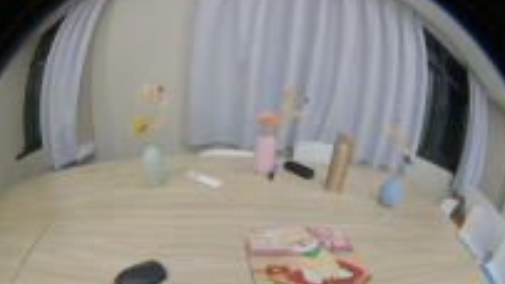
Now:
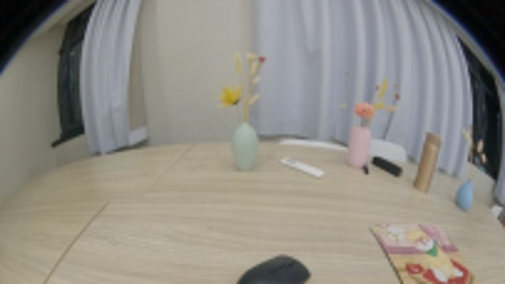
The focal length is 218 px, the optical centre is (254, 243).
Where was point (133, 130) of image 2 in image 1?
[80, 146]
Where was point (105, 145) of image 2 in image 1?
[58, 160]
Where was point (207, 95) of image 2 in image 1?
[145, 110]
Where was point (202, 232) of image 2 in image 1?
[106, 244]
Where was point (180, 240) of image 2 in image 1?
[91, 250]
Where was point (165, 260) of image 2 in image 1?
[80, 265]
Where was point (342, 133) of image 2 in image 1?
hidden
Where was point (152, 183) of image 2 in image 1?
[84, 201]
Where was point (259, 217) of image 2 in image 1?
[148, 229]
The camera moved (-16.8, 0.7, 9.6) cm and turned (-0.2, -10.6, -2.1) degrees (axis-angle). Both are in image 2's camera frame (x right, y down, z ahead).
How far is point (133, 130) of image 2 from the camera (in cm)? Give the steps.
Same point in image 1: (80, 146)
Lens distortion: too large to triangulate
Estimated depth ≈ 98.5 cm
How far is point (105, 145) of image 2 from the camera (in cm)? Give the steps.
Same point in image 1: (58, 160)
Lens distortion: too large to triangulate
Estimated depth ≈ 100.0 cm
